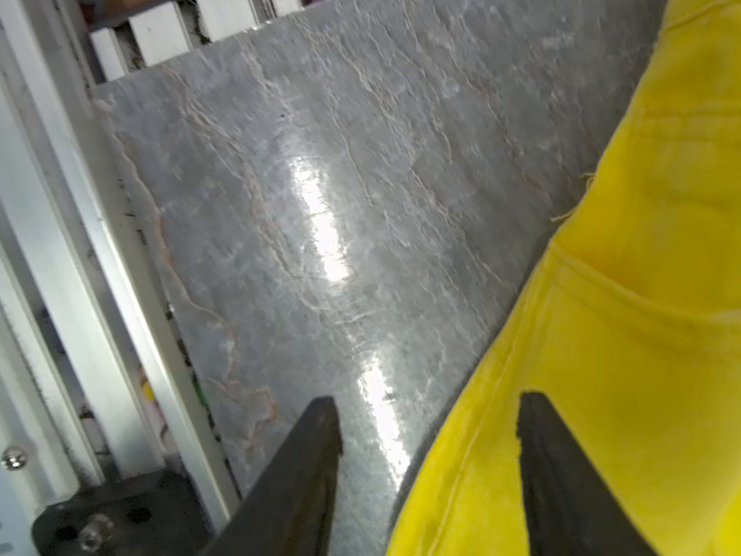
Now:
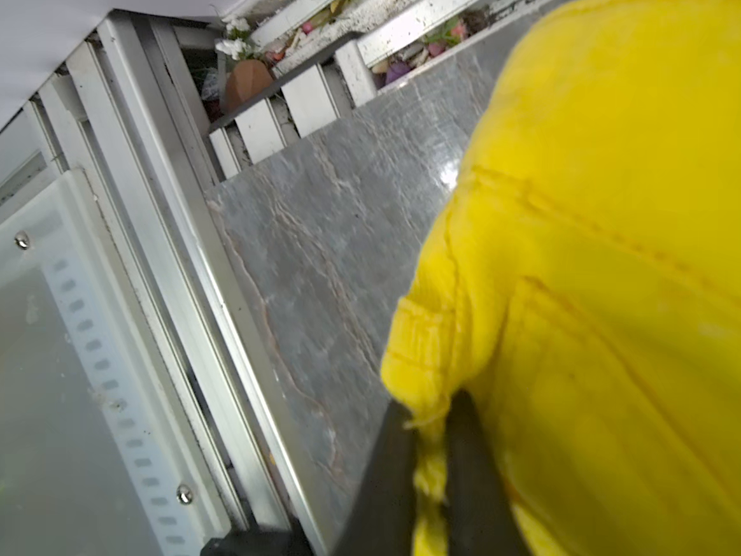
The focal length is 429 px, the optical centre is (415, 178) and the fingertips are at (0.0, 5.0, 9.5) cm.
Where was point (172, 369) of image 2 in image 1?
[9, 306]
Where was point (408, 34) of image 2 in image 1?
out of view
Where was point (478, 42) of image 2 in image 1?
out of view
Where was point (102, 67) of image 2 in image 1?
out of view
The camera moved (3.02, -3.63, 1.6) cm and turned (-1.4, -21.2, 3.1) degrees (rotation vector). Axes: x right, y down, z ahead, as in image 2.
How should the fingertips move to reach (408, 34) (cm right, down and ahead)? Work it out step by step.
Match in image 1: out of view, so can't triangulate
Estimated depth ≈ 14.5 cm
Right of the camera ≈ -0.2 cm
Down from the camera ≈ -4.6 cm
Offset = (right, down, depth) - fingertips = (-0.2, -4.6, 14.5) - (0.0, 5.0, 9.5) = (-0.2, -9.6, 5.0) cm
Between the fingers? no
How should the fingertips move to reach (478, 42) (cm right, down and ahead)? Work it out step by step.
Match in image 1: out of view, so can't triangulate
Estimated depth ≈ 11.9 cm
Right of the camera ≈ 1.7 cm
Down from the camera ≈ -3.5 cm
Offset = (right, down, depth) - fingertips = (1.7, -3.5, 11.9) - (0.0, 5.0, 9.5) = (1.7, -8.5, 2.4) cm
Between the fingers? no
